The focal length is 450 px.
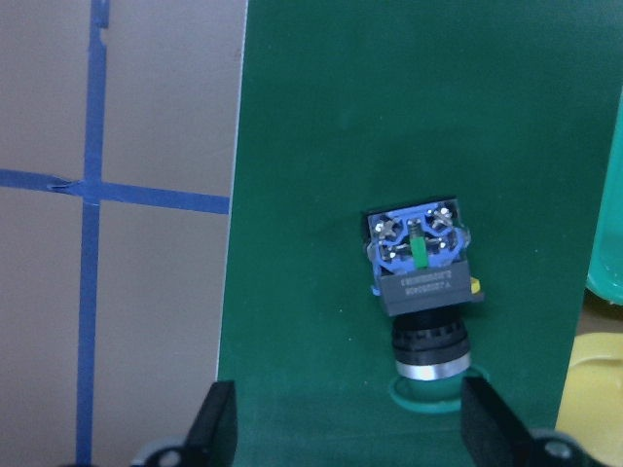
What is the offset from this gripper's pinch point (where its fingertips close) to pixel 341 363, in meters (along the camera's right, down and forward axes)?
(0.000, -0.002, 0.034)

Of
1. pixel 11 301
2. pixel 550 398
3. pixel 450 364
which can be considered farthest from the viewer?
pixel 11 301

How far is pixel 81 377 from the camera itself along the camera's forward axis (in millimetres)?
274

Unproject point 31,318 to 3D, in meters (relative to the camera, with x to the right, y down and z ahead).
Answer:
(-0.168, 0.051, 0.269)

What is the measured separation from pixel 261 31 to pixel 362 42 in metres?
0.039

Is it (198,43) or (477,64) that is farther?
(198,43)

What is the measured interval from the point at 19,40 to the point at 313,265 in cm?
20.8

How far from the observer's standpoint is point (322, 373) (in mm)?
195

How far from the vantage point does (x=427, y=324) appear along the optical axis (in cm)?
17.3

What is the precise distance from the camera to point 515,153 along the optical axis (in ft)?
0.589

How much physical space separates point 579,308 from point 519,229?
0.043m

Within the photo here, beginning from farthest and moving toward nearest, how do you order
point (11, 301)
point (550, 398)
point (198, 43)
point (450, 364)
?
point (11, 301) → point (198, 43) → point (550, 398) → point (450, 364)

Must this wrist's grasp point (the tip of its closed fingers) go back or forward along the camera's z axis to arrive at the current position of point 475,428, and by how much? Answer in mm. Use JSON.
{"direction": "back", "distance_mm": 24}

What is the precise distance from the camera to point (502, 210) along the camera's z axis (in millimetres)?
183

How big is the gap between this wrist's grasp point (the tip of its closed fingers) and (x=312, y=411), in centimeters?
4.5

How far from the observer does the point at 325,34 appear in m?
0.175

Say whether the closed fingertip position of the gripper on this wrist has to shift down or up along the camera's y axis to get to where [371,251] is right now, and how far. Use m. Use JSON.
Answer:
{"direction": "up", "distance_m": 0.051}

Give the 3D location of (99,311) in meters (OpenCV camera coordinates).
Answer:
(-0.126, 0.046, 0.267)

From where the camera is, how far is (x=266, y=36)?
174 mm

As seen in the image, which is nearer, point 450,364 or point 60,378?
point 450,364

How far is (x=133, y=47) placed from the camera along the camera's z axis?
0.244m

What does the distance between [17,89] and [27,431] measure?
0.206 metres

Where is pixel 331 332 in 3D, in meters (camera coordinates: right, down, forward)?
(0.008, 0.042, 0.192)

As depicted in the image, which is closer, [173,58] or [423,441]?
[423,441]

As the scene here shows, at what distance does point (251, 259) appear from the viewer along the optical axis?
0.187 meters

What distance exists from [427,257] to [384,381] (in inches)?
2.49

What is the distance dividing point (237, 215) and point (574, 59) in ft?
0.476
